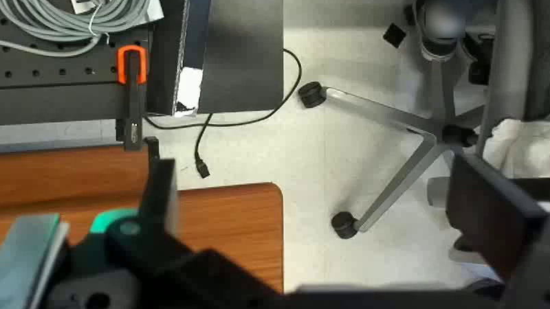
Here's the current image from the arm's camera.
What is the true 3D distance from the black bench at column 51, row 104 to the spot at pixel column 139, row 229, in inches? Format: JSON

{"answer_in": 17.4}

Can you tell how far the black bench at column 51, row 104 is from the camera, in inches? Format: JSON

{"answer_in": 19.7}

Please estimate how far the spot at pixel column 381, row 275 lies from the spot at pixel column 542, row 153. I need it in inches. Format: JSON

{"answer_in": 29.9}

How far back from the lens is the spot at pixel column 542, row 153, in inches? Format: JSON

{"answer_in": 34.1}

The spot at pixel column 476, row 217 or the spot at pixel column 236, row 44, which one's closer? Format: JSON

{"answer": "spot at pixel column 476, row 217"}

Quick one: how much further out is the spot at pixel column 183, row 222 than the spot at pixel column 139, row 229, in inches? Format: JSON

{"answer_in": 16.9}

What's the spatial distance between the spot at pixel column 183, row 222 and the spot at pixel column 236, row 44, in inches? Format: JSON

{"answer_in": 8.2}

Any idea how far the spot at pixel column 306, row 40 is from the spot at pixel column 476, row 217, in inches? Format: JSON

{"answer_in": 48.7}

